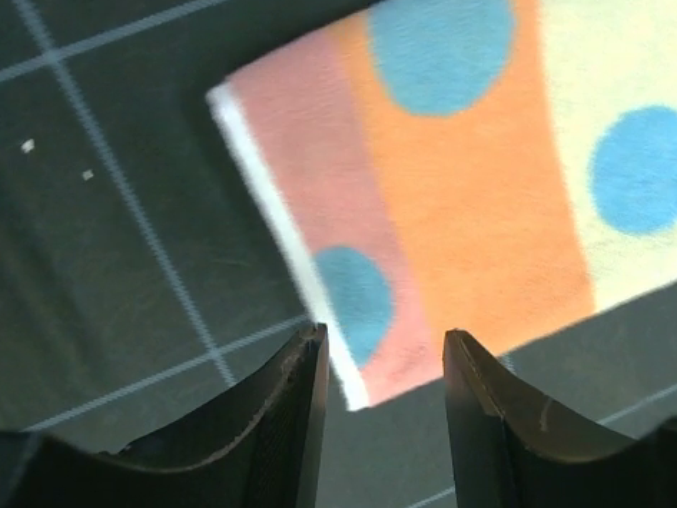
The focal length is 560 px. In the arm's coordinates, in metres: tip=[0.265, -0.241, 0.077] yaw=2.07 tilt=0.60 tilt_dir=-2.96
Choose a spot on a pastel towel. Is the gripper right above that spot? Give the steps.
Pastel towel: pixel (594, 113)
Going straight down, the gripper lands at: (361, 293)
Error right in the picture ≈ 0.081 m
Error up in the picture ≈ 0.057 m
Picture right, in the arm's axes = (cos(yaw), sin(yaw)) = (cos(2.07), sin(2.07)) = (-0.479, 0.878)
Picture up, in the arm's axes = (-sin(yaw), cos(yaw)) = (-0.878, -0.479)
Move = error right × picture right + error up × picture up = 0.081 × (-0.479, 0.878) + 0.057 × (-0.878, -0.479) = (-0.089, 0.044) m
New position = tip + move = (0.265, -0.241) + (-0.089, 0.044) = (0.176, -0.197) m
Length of the move = √((-0.089)² + 0.044²) = 0.099 m
Lined up (within 0.02 m)? 0.099 ≥ 0.02, so no
